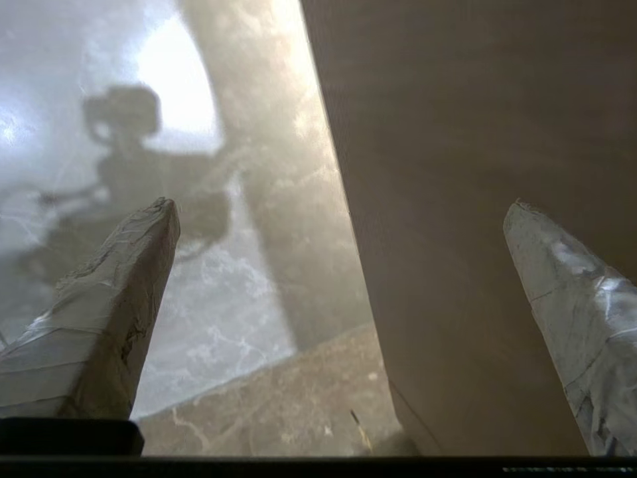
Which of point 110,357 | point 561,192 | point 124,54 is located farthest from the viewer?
point 124,54

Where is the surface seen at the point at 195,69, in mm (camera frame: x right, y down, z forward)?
(-176, -242, 605)

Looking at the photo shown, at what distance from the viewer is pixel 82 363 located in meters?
0.071

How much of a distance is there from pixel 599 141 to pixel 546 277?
0.300 ft

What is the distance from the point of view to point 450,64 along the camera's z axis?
22.7 cm

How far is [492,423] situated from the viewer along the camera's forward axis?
32.6cm

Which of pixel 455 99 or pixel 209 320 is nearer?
pixel 455 99

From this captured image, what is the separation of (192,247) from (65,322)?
0.614m

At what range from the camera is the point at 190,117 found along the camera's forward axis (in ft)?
2.031

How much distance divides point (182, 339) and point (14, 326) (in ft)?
0.800

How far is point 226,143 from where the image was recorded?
2.118 feet

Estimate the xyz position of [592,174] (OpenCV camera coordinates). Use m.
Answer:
(0.107, -0.025, 0.169)

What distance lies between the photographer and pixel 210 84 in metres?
0.617

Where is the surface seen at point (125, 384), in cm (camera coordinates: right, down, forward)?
(-3.9, 2.9, 8.4)

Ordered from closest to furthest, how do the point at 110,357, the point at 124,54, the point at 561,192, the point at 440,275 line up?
the point at 110,357
the point at 561,192
the point at 440,275
the point at 124,54

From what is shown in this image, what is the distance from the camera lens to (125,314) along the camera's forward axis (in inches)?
3.44

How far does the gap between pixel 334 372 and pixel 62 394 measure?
2.289ft

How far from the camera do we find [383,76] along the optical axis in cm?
29.8

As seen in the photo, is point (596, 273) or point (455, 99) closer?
point (596, 273)

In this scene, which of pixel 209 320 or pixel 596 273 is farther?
pixel 209 320

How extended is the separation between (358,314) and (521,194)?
0.629m

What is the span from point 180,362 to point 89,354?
702 mm

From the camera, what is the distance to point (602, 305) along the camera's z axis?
3.38 inches
